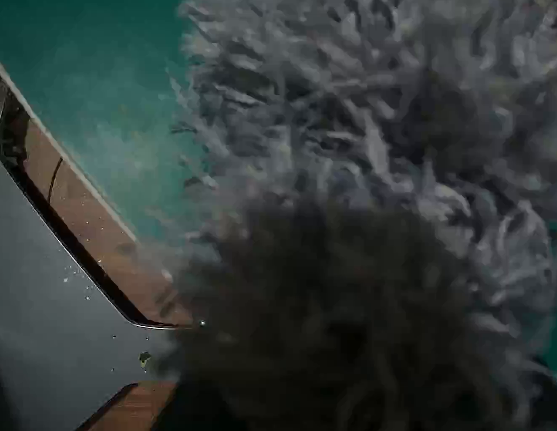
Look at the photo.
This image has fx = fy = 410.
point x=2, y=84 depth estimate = 0.756 m
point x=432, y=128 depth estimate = 0.073 m
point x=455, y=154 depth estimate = 0.072 m
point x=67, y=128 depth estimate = 0.113 m
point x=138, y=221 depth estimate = 0.114 m
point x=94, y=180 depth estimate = 0.114 m
